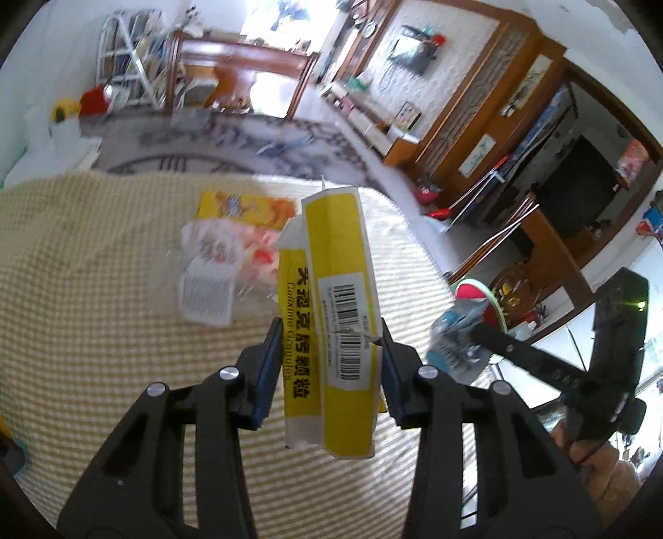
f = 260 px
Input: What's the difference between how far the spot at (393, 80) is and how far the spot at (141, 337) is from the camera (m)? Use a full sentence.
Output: The extra depth of the spot at (393, 80) over the spot at (141, 337) is 2.509 m.
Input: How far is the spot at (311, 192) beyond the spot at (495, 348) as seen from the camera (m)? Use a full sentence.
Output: The front-to-back separation from the spot at (495, 348) back to the spot at (311, 192) is 0.290 m.
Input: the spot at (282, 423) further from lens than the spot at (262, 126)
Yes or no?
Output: No.
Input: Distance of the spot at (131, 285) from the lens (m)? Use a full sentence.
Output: From where the picture was taken, the spot at (131, 285) is about 0.220 m away.
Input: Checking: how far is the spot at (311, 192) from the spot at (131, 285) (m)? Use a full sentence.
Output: The spot at (311, 192) and the spot at (131, 285) sit about 0.330 m from each other.
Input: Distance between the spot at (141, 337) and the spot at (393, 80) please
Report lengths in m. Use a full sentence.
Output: The distance separating the spot at (141, 337) and the spot at (393, 80) is roughly 3.661 m.
